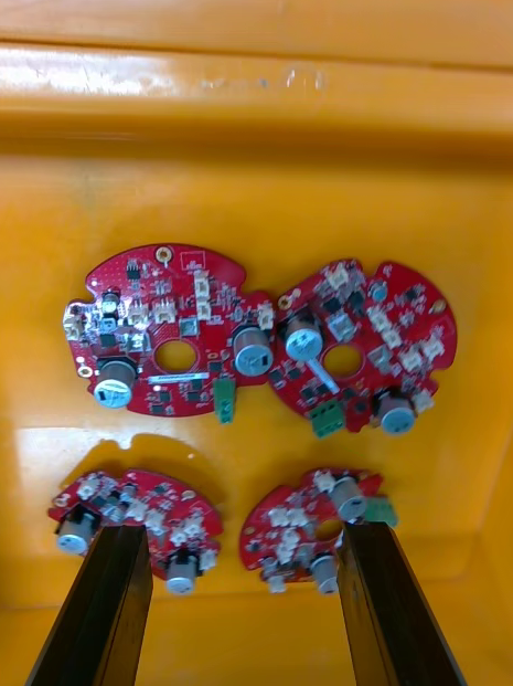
<question>please estimate depth for pixel (416,460)
[a] 52.4 centimeters
[b] 24.7 centimeters
[c] 11.7 centimeters</question>
<answer>[b] 24.7 centimeters</answer>
<question>How far away from the viewer does pixel (468,432) sit?
[a] 24.4 centimeters
[b] 50.6 centimeters</question>
<answer>[a] 24.4 centimeters</answer>
<question>What is the distance between the camera and pixel (11,445)?
[a] 38.6 centimeters
[b] 21.5 centimeters
[c] 12.0 centimeters</question>
<answer>[b] 21.5 centimeters</answer>
<question>How far back from the lens is pixel (82,186)?
[a] 16.9 centimeters
[b] 10.4 centimeters
[c] 6.4 centimeters
[d] 3.9 centimeters</question>
<answer>[a] 16.9 centimeters</answer>
<question>If I'm looking through this camera, how far away is pixel (459,220)?
[a] 19.2 centimeters
[b] 40.4 centimeters</question>
<answer>[a] 19.2 centimeters</answer>
